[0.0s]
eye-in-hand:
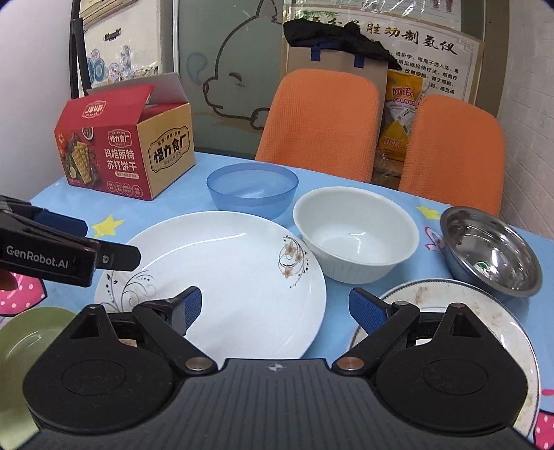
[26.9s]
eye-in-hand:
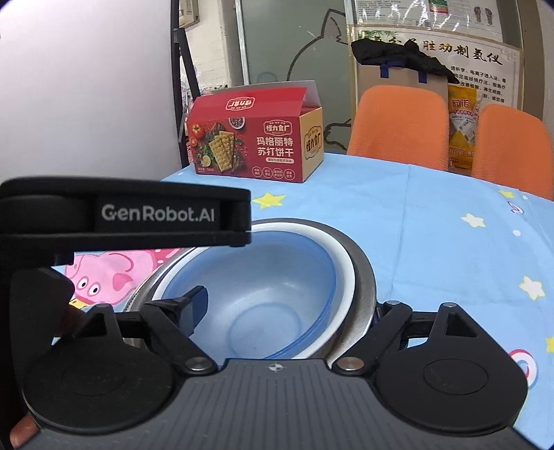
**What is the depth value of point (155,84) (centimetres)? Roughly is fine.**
57

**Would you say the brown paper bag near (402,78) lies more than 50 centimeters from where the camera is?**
yes

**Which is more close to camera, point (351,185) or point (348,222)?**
point (348,222)

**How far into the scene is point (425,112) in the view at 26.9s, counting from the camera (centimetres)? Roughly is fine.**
70

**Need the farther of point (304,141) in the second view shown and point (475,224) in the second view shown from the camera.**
point (304,141) in the second view shown

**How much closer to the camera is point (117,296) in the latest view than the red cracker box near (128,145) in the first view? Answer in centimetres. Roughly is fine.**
6

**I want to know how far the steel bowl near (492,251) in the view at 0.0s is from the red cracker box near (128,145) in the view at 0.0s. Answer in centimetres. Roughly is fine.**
46

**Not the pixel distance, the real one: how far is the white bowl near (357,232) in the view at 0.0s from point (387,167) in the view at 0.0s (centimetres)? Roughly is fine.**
79

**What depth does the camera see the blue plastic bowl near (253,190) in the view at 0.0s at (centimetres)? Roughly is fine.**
33

